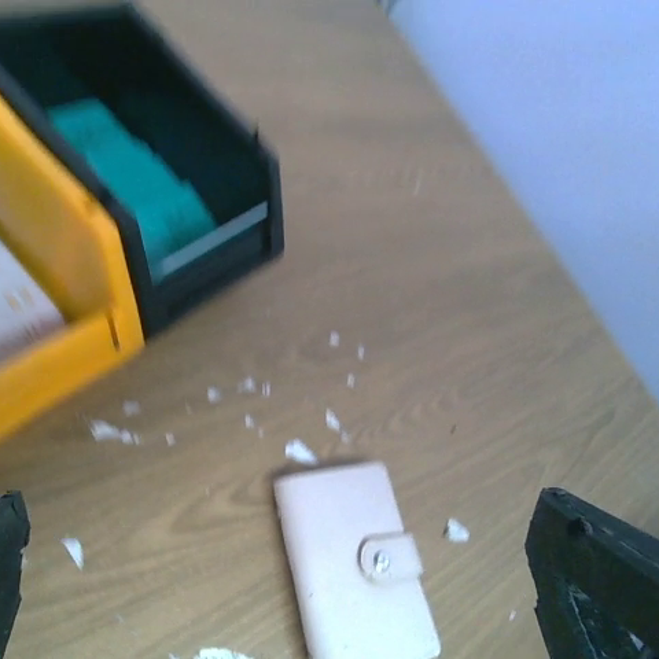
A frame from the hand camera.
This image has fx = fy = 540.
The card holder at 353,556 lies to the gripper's right.
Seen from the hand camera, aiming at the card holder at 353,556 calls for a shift down.
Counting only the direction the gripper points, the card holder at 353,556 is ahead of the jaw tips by 0.138 m.
